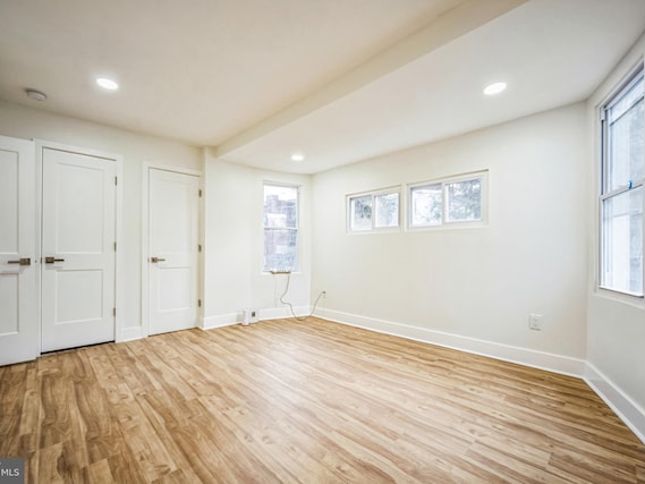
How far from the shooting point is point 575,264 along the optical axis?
9.11 ft

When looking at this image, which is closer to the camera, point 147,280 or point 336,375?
point 336,375

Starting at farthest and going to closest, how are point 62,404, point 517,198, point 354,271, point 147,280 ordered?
1. point 354,271
2. point 147,280
3. point 517,198
4. point 62,404

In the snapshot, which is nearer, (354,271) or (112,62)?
(112,62)

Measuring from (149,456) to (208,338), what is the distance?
2175 mm

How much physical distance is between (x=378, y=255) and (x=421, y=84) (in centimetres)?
238

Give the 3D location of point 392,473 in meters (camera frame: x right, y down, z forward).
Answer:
(0.34, 1.14, 1.51)

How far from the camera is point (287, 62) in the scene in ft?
7.56

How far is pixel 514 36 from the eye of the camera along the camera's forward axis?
1.82m

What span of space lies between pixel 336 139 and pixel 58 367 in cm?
360

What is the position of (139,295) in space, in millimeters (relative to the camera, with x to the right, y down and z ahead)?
(-2269, 659, 3620)

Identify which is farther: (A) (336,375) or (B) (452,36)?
(A) (336,375)

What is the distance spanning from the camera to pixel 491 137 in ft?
10.6

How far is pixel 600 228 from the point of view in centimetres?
257

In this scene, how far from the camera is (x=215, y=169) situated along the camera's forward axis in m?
4.24

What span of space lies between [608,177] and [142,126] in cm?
456

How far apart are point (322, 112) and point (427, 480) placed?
2.72 meters

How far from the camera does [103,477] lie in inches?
54.6

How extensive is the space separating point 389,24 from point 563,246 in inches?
95.5

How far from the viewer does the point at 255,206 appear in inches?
184

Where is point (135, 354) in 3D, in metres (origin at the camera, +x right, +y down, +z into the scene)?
(-1.97, 1.18, 3.07)

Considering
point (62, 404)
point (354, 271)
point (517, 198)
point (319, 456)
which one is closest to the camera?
point (319, 456)

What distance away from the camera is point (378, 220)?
14.3 feet
